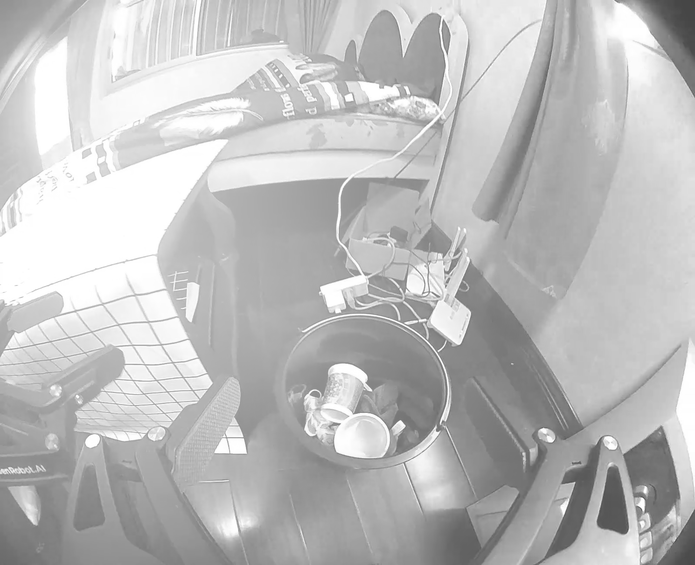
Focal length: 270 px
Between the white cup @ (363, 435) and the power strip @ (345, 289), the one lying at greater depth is the power strip.
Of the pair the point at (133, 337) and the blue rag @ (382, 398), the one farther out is the blue rag @ (382, 398).
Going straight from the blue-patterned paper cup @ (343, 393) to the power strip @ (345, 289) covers 0.37 m.
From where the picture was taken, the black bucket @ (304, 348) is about 0.40 m away.
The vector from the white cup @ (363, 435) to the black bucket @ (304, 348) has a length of 0.18 m.
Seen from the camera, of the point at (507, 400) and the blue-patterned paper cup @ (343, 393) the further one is the point at (507, 400).
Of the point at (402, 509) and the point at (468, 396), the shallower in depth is the point at (468, 396).
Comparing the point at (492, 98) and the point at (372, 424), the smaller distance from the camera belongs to the point at (372, 424).
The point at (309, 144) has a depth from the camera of 0.68 m.
